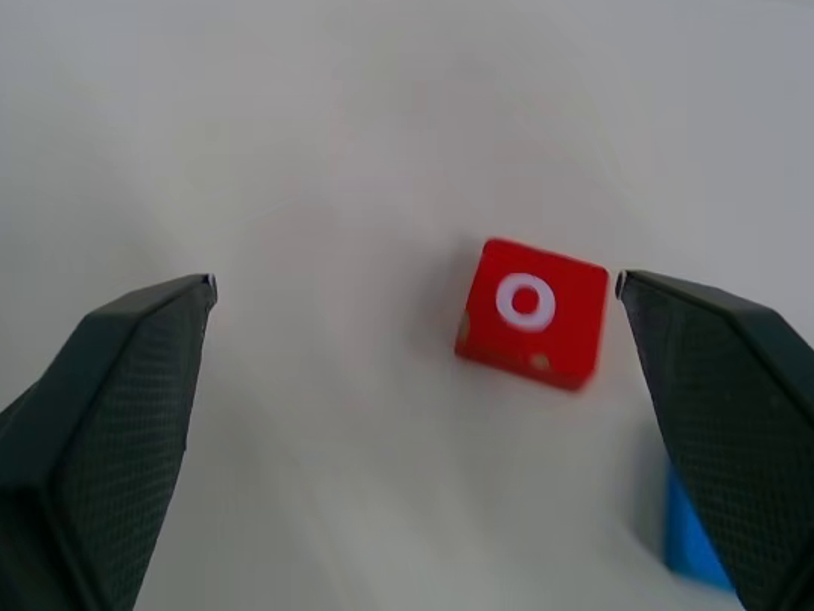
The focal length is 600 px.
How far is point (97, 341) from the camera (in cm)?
7.0
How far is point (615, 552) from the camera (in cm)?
12.5
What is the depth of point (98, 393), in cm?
6.3
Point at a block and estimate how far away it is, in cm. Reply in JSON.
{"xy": [537, 302], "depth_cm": 14.9}
